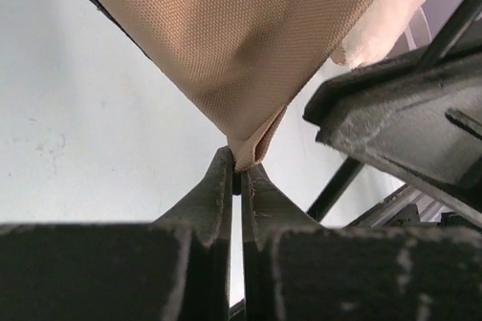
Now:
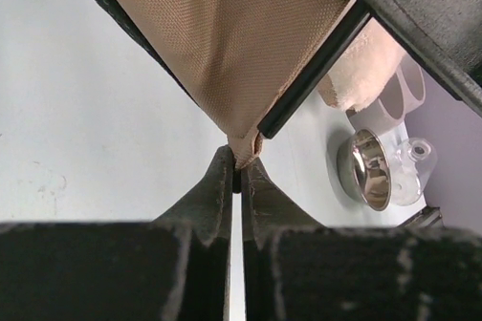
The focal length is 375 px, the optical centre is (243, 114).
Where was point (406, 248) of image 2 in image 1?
on the gripper
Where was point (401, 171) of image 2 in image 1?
hidden
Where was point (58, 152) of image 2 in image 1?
[55, 109]
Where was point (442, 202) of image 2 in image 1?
hidden
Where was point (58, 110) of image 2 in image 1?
[53, 64]
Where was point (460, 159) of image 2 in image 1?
hidden
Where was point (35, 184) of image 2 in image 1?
[32, 142]
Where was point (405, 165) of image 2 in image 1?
hidden
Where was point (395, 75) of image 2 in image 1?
[403, 34]
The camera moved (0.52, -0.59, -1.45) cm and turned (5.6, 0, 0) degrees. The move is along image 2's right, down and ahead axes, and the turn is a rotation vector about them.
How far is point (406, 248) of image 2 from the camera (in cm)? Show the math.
Same point in image 1: it moves with the camera, so can't triangulate
Depth by eye ≈ 3.3 cm
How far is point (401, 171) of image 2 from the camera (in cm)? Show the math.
Same point in image 1: hidden, so can't triangulate
Depth by eye ≈ 63.3 cm
